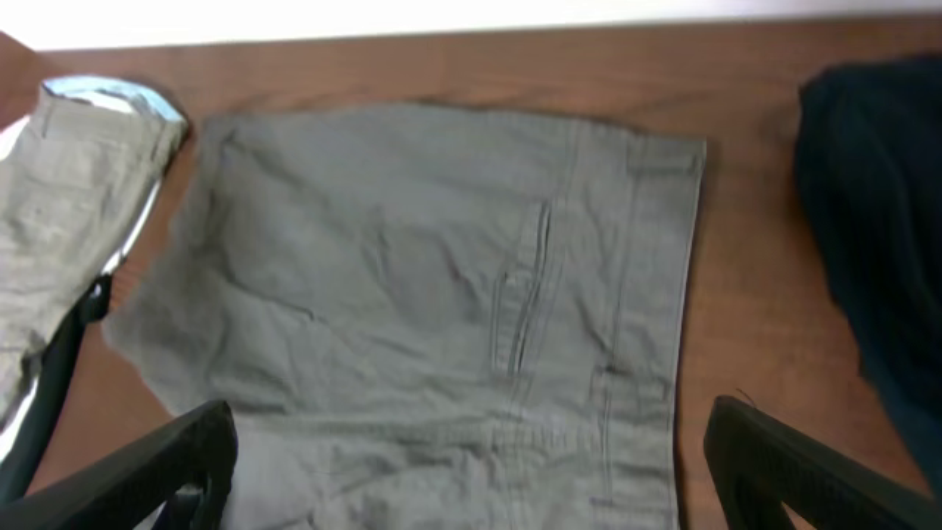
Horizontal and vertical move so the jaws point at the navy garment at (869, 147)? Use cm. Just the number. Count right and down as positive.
+21.6, -2.2
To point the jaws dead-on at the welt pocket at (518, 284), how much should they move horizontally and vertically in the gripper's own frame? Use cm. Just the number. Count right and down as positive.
+3.8, +9.5
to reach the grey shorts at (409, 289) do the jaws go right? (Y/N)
N
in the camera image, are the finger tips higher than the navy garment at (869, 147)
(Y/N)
N
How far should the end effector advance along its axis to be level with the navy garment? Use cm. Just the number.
18.8
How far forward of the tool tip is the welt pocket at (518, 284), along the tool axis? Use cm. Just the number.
25.2
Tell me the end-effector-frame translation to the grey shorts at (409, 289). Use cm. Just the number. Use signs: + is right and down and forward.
-4.9, +11.2, +27.8
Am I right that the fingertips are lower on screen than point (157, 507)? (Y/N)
N
